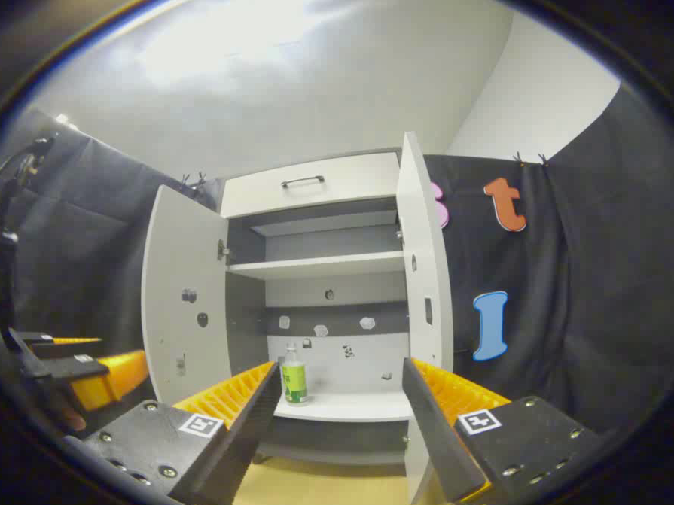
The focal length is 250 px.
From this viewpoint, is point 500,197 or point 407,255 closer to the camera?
point 407,255

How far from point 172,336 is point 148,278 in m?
0.135

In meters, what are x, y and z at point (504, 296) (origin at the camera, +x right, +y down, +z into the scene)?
(0.676, 0.195, 0.787)

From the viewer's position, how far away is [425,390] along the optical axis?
0.318ft

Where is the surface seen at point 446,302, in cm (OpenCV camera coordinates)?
(12.6, 6.4, 25.2)

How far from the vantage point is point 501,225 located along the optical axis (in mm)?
847

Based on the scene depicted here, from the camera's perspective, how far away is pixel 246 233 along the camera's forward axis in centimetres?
73.8

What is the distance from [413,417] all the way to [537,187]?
1233mm

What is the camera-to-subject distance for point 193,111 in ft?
4.906

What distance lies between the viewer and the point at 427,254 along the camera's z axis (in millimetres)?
302

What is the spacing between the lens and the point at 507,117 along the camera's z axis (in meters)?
1.112

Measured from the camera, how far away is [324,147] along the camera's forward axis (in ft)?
7.208

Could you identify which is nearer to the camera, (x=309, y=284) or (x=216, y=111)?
(x=309, y=284)

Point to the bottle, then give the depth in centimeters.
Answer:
(293, 378), 57.7 centimeters

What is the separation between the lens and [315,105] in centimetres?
168.0

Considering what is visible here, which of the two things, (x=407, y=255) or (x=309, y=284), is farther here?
(x=309, y=284)

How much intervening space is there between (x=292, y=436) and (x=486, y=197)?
1256 mm

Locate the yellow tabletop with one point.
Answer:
[324, 487]

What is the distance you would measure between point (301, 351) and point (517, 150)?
1.753m
